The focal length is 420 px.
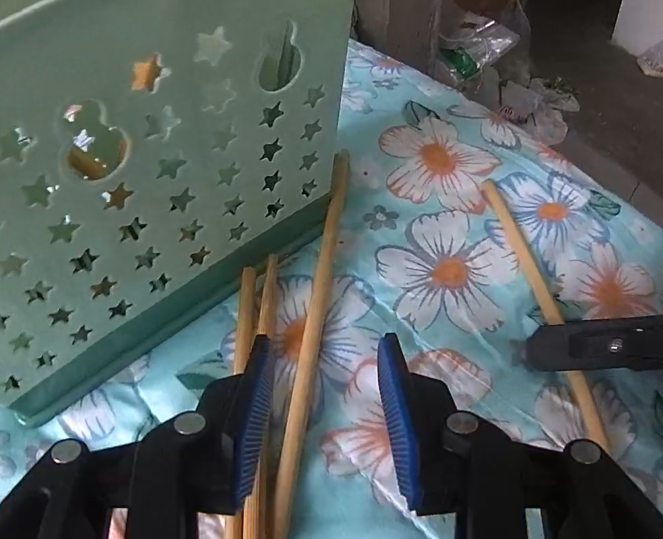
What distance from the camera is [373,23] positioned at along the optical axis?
555mm

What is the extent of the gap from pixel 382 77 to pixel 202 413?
0.262 m

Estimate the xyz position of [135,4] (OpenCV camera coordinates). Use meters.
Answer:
(-0.041, -0.055, 0.067)

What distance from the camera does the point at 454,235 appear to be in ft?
0.622

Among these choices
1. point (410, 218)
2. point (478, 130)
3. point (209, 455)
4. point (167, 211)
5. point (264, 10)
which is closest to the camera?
point (209, 455)

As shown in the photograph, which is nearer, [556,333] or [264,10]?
[264,10]

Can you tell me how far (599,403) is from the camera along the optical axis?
5.47 inches

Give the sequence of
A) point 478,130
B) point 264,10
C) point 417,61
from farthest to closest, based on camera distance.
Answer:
point 417,61 → point 478,130 → point 264,10

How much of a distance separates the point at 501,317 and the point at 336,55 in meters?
0.122

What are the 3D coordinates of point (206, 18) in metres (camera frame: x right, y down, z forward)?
(-0.030, -0.060, 0.083)

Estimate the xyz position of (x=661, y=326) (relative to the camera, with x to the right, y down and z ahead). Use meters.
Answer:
(0.107, 0.020, 0.102)

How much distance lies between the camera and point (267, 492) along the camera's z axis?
0.123 metres

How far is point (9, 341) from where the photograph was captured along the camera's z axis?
4.13 inches

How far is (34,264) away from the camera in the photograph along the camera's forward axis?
96 mm

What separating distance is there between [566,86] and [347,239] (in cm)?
161.8

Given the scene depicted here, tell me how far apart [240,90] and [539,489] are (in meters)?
0.122

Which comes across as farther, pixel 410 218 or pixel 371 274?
pixel 410 218

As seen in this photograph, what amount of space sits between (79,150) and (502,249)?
6.86 inches

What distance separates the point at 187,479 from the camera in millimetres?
65

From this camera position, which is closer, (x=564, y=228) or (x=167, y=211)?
(x=167, y=211)

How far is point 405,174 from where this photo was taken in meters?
0.212

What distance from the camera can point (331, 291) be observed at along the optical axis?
0.570 ft
